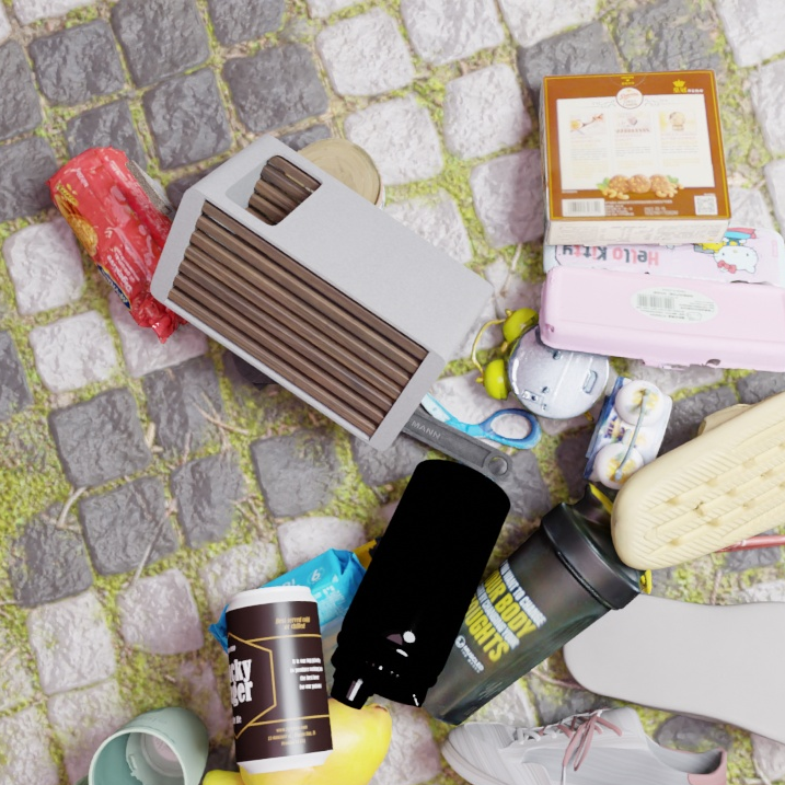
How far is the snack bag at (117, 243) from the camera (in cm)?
87.0
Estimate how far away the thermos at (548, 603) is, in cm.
82.0
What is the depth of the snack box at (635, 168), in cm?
82.5
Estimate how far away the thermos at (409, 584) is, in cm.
79.3
